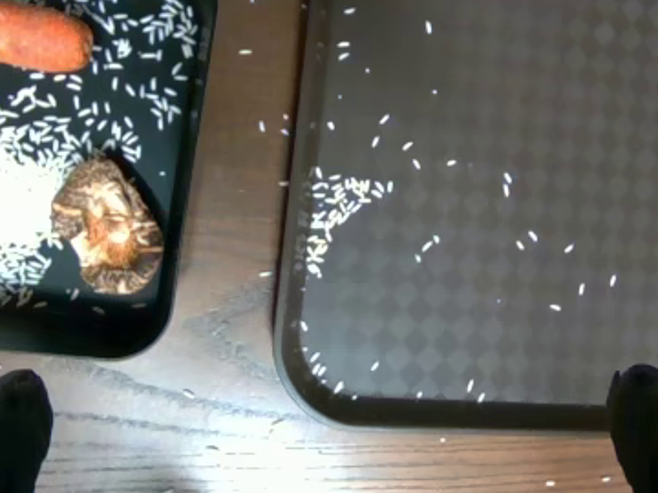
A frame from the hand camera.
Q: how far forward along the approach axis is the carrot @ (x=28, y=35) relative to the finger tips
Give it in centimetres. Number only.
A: 19
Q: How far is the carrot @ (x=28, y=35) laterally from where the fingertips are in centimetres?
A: 13 to the left
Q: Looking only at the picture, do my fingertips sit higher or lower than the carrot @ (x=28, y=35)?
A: lower
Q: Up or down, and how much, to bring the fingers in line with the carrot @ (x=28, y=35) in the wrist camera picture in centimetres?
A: 2 up
